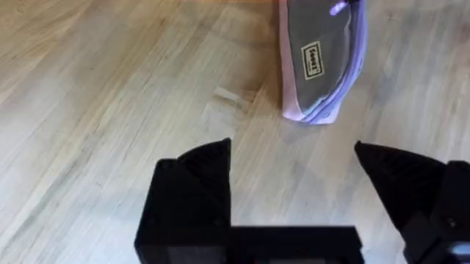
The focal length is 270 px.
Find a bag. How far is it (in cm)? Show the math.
Location: (322, 24)
Opposite edges: (281, 62), (362, 62)
Apparent size = 362 − 281 = 81 px
True size ≈ 9.1 cm
Depth = focal length × true size ÷ apparent size = 270 × 9.1 ÷ 81 = 30.3 cm
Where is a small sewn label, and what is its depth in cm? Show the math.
Location: (313, 70)
Opposite edges: (303, 61), (321, 59)
Apparent size = √((321 − 303)² + (61 − 59)²) = 18 px
True size ≈ 1.9 cm
Depth = focal length × true size ÷ apparent size = 270 × 1.9 ÷ 18 = 28.5 cm
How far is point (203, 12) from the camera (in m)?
0.34
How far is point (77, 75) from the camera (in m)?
0.30
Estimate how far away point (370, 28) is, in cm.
38.4
